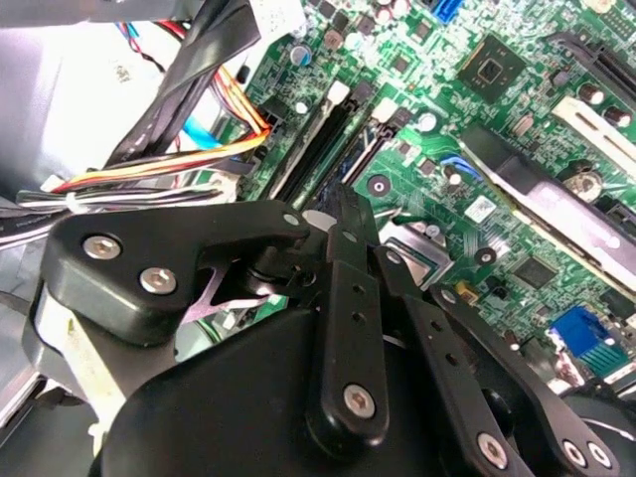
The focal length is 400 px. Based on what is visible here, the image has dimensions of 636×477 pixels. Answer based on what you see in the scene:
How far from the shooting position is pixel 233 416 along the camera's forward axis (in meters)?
0.061

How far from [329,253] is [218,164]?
0.233ft

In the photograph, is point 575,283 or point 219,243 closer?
point 219,243

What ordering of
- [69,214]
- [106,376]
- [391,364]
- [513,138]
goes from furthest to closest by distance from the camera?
[513,138] → [69,214] → [391,364] → [106,376]

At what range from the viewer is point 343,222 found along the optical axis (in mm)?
140

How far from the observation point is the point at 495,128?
7.24 inches

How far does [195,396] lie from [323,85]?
0.500 ft

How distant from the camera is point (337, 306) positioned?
0.086 metres

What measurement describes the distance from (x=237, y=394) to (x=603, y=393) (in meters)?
0.197

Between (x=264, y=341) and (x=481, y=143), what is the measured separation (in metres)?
0.108

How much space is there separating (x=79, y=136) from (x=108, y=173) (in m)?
0.089

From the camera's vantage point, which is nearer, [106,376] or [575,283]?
[106,376]

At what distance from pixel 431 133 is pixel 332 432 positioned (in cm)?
15.8

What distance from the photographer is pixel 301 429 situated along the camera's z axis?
2.52 inches

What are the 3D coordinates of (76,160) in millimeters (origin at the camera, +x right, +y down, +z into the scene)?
(-137, -43, 222)

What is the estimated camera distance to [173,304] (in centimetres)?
7.2

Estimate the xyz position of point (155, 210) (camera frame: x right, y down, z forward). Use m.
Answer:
(-0.038, -0.006, 0.092)

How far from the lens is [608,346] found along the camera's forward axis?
0.696 ft

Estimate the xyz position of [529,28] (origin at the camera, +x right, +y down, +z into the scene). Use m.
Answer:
(0.089, -0.086, 0.162)

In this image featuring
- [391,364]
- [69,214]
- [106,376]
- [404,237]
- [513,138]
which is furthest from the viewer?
[404,237]

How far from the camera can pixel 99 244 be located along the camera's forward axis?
0.075m

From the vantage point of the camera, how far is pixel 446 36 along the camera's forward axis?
0.545ft

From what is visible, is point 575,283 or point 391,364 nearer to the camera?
point 391,364
